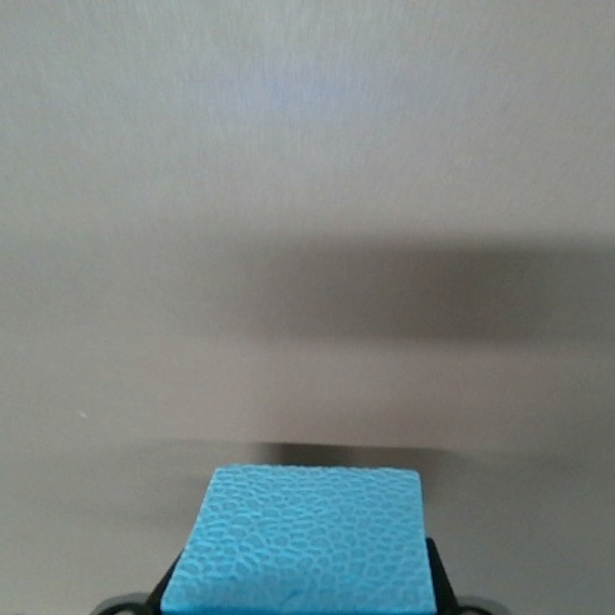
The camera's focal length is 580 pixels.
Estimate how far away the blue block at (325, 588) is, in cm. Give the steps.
Actual span ≈ 5.7 cm
Endpoints: (168, 588), (431, 588)
Span in the image = 431 − 168 = 263 px
Depth = focal length × actual span / span in the image = 580 × 5.7 / 263 = 12.6 cm
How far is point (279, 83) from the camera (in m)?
0.163
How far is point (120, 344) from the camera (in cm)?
19.2
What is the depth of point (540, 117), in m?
0.161
